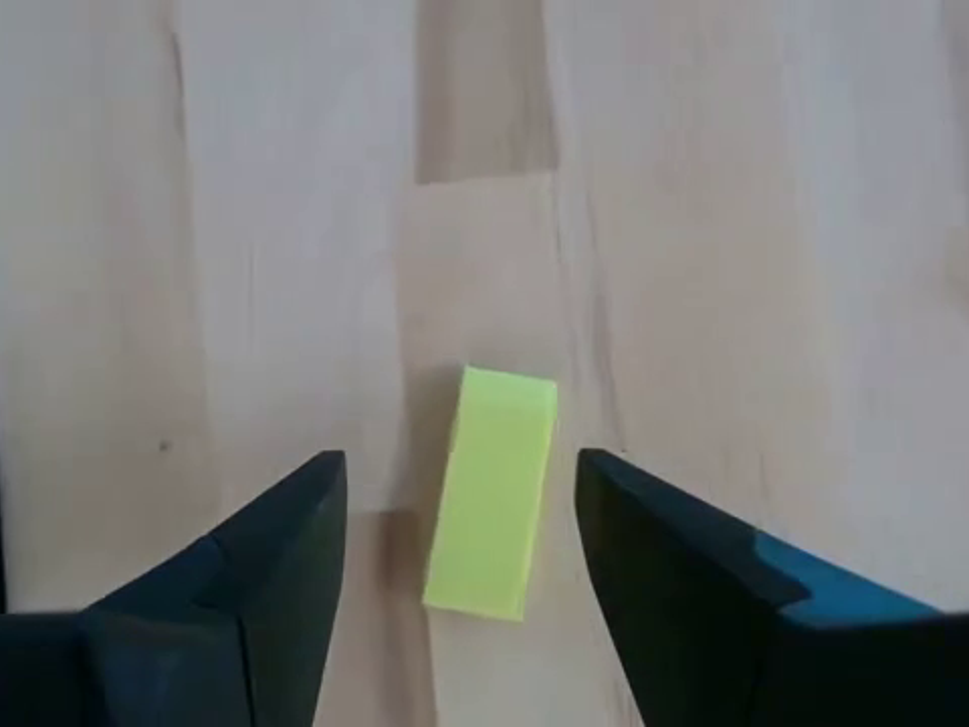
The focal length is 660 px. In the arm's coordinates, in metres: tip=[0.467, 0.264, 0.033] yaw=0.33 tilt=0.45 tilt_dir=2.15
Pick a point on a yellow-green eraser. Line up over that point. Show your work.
Yellow-green eraser: pixel (491, 495)
Spot straight below the gripper: (474, 463)
Gap right in the image ≈ 0.003 m
Gap up in the image ≈ -0.006 m
Image right, in the arm's axes = (cos(yaw), sin(yaw)) = (cos(0.33), sin(0.33)) = (0.946, 0.324)
Image up, in the arm's axes = (-sin(yaw), cos(yaw)) = (-0.324, 0.946)
Move = gap right × image right + gap up × image up = 0.003 × (0.946, 0.324) + (-0.006) × (-0.324, 0.946) = (0.005, -0.005) m
Goal = tip + move = (0.467, 0.264) + (0.005, -0.005) = (0.472, 0.259) m
Distance to move = √(0.005² + (-0.005)²) = 0.007 m
Lined up before the move (within 0.02 m)? 0.007 < 0.02, so yes
